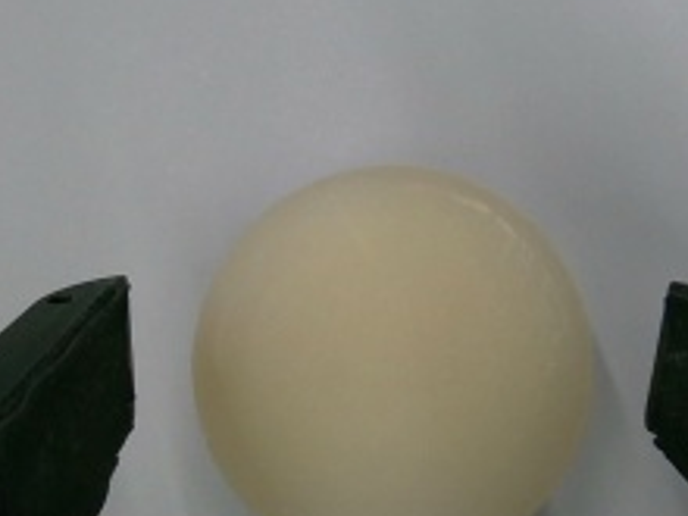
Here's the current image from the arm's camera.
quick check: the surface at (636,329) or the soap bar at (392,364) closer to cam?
The soap bar at (392,364)

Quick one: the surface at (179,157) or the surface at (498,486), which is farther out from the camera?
The surface at (179,157)

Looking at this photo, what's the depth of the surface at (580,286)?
14.2 cm

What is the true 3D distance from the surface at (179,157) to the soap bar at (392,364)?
7.4 cm

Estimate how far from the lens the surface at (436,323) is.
10.5 cm

